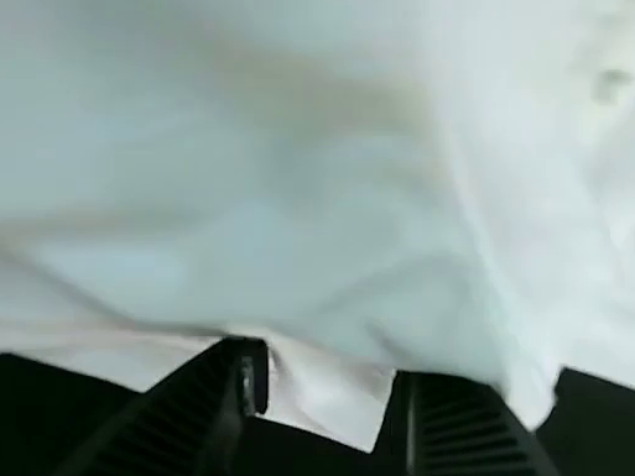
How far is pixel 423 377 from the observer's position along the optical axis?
4.84 inches

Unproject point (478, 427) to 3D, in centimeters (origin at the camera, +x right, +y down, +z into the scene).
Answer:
(3.0, 3.6, 10.5)

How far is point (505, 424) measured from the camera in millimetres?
105

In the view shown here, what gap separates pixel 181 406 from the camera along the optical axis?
0.362 feet

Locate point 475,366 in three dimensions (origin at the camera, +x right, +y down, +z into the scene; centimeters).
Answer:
(3.7, 3.0, 13.0)

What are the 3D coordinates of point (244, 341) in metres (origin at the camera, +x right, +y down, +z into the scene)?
(-0.018, 0.026, 0.136)

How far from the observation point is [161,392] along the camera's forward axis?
113 millimetres

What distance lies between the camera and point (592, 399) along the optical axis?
0.144 metres

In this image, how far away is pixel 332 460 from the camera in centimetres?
15.0

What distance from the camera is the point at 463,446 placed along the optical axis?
100mm

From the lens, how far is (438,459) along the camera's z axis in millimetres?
97

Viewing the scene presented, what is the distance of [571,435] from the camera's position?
145mm
